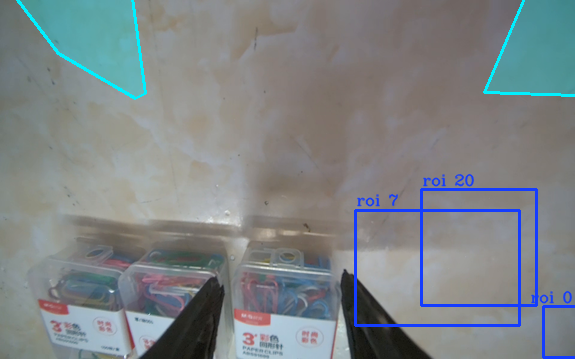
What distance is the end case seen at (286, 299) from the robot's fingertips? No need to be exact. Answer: Around 6mm, I'd say.
